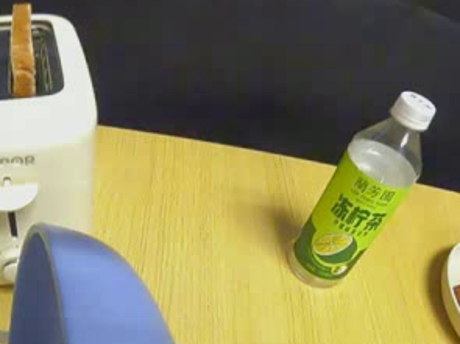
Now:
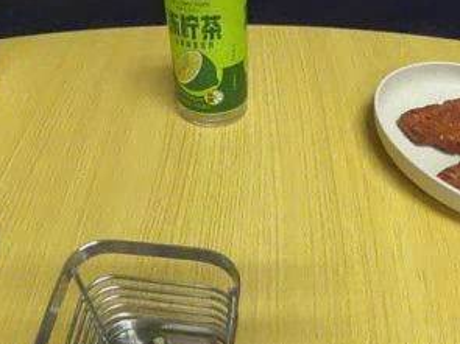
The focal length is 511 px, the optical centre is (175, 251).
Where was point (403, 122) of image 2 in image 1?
[458, 294]
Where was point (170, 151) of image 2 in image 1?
[295, 315]
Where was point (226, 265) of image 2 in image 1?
out of view
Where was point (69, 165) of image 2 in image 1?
[209, 319]
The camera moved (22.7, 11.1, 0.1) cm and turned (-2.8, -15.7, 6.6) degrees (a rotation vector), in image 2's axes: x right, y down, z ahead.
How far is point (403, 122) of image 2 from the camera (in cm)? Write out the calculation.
Same point in image 1: (458, 294)
Lens distortion: too large to triangulate
Depth by eye ~ 36.4 cm
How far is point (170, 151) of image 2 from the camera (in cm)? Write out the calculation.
Same point in image 1: (295, 315)
Lens distortion: too large to triangulate
Depth by eye ~ 38.7 cm
